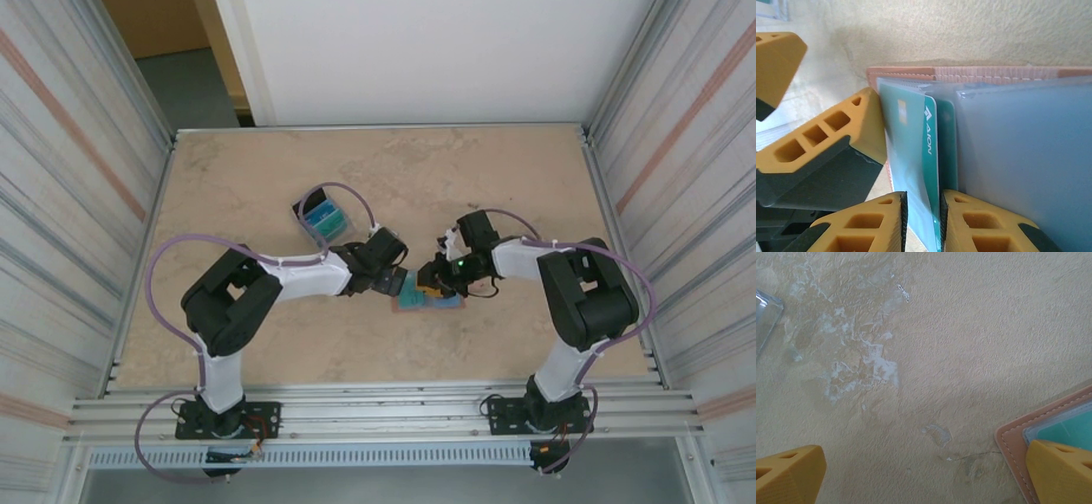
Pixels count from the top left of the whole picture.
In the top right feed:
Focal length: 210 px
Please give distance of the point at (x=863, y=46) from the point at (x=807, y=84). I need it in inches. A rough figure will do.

Approx. 7 in.

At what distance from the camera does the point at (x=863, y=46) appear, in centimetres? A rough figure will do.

Approx. 12 cm.

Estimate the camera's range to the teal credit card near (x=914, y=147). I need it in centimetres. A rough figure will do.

Approx. 10 cm.

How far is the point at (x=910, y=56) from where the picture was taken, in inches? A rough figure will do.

Approx. 4 in.

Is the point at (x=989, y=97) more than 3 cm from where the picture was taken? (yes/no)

Yes.

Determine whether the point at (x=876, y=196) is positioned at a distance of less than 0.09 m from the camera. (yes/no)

No.

